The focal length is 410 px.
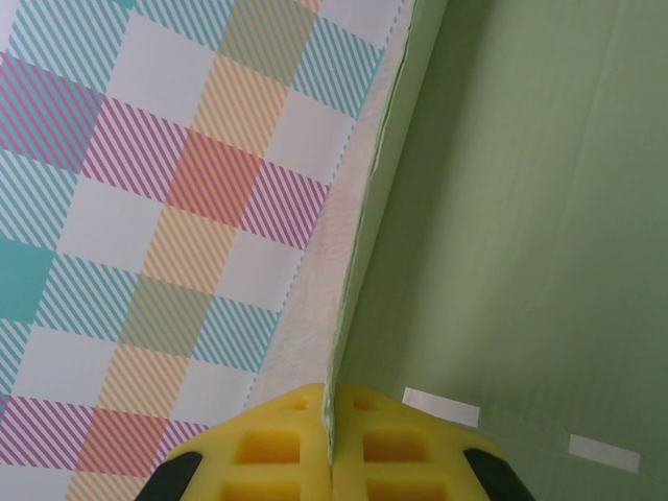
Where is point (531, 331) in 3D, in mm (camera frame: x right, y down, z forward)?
(45, 18, 90)

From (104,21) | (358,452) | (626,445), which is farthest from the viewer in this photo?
(104,21)

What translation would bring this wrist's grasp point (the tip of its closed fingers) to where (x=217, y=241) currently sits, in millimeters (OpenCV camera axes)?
(-132, -47, 396)

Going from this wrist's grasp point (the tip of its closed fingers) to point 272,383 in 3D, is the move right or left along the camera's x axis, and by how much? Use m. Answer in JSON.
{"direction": "left", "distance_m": 0.061}

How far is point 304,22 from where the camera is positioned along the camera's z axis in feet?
1.514

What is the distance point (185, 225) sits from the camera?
0.474 metres

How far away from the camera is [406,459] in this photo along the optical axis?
0.235ft

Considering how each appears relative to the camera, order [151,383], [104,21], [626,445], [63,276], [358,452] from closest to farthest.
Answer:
[358,452] < [626,445] < [104,21] < [63,276] < [151,383]

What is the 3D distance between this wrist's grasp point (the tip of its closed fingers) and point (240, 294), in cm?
43.4

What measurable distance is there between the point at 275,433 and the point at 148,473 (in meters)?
0.574

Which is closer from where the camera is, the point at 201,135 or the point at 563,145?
the point at 563,145

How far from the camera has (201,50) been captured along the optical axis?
438mm

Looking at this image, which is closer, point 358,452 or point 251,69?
point 358,452

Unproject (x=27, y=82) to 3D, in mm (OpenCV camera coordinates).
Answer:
(-295, -166, 399)

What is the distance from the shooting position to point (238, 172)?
47.8cm

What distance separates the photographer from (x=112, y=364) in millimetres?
485

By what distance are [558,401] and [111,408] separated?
541 millimetres

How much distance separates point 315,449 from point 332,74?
48.4cm

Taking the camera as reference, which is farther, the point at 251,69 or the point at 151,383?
the point at 151,383

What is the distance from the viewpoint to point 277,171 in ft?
1.610

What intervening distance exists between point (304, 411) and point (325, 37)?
19.02 inches

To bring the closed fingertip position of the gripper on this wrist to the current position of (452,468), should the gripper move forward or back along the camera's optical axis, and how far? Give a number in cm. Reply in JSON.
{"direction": "back", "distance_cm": 3.4}

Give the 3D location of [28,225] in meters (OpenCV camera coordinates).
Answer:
(-0.315, -0.027, 0.427)

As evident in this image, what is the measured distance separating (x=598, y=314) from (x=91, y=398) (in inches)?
21.60

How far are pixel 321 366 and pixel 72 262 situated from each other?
0.304 meters

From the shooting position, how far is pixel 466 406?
0.284 feet

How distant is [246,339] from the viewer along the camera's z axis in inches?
20.79
